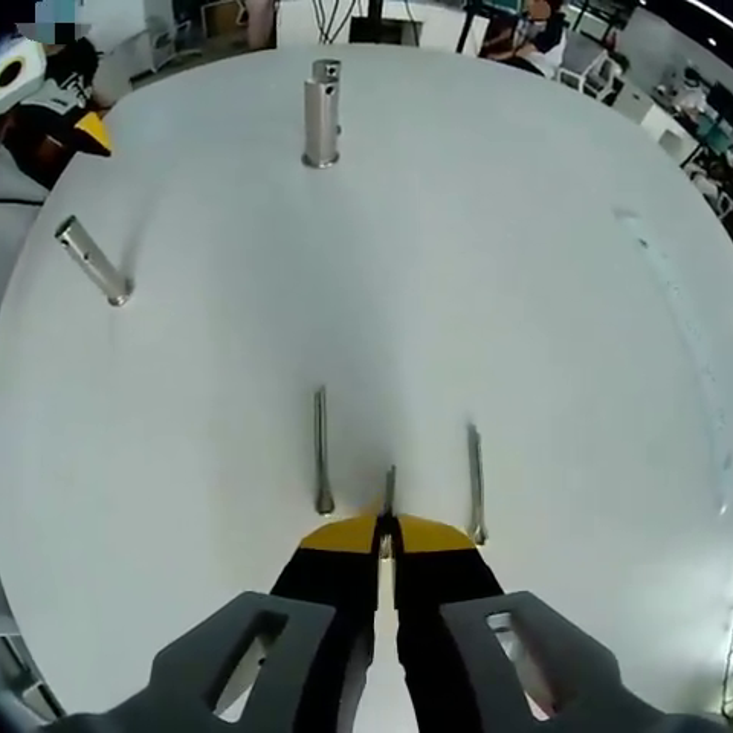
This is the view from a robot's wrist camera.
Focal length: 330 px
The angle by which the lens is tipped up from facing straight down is 20 degrees.
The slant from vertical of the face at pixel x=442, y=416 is 90 degrees.
